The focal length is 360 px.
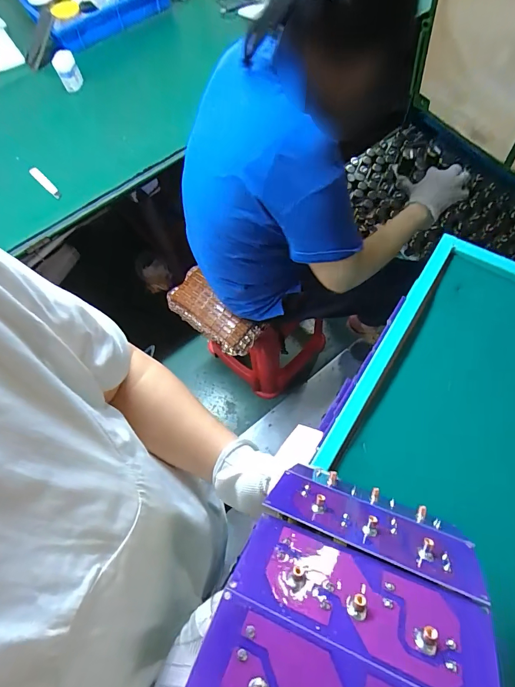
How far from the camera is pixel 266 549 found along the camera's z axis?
0.225 metres

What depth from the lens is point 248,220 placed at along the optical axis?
0.697 m

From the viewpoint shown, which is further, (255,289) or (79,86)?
(79,86)

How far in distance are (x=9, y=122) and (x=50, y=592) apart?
5.098 feet

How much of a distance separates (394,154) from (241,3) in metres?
0.774

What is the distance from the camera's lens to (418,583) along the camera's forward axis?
21.2 cm

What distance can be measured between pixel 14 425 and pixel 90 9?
1.707 meters

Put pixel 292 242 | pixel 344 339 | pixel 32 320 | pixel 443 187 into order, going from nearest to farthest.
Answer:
pixel 32 320 → pixel 292 242 → pixel 443 187 → pixel 344 339

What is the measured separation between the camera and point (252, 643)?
0.188 meters

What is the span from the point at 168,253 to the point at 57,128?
1.723 ft

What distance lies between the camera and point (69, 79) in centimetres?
112.4

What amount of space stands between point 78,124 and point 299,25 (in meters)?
0.890

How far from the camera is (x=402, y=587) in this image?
0.210 metres

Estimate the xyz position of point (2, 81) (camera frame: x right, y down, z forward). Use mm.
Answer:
(-840, -865, 1208)

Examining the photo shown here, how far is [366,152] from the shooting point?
140.5 centimetres

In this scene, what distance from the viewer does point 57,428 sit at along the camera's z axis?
20.7 cm

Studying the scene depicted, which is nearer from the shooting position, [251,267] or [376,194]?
[251,267]

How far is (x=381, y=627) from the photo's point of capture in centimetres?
19.3

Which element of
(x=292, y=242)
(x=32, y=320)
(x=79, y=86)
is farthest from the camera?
(x=79, y=86)

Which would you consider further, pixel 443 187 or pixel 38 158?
pixel 38 158

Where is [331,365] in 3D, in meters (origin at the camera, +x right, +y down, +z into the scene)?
(0.297, 0.085, 1.460)

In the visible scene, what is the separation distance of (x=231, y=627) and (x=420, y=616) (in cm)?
10.3

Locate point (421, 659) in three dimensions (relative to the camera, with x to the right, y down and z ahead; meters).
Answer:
(0.082, 0.158, 0.181)
